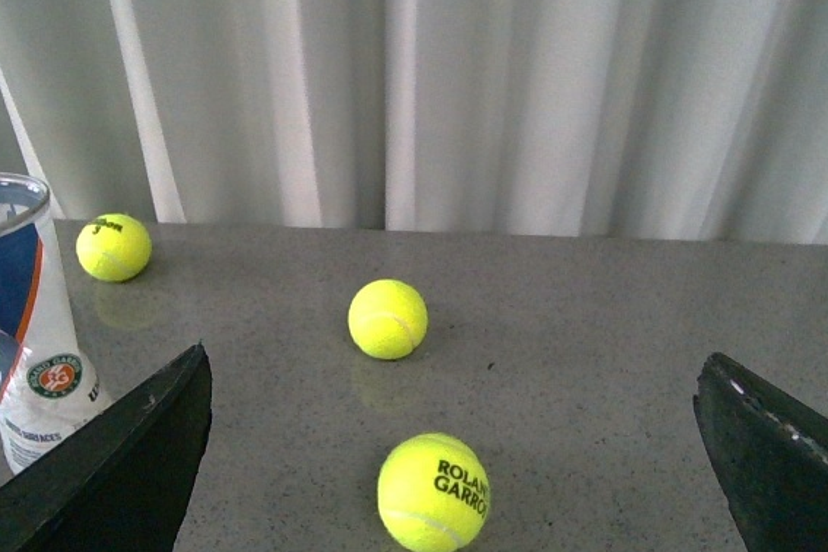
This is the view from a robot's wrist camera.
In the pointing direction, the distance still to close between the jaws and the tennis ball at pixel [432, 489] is 0.14 m.
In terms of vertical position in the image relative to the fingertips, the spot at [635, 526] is further down.
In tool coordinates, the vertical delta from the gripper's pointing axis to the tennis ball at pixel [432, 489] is 0.22 m down.
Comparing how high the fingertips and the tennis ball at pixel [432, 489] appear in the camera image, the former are higher.
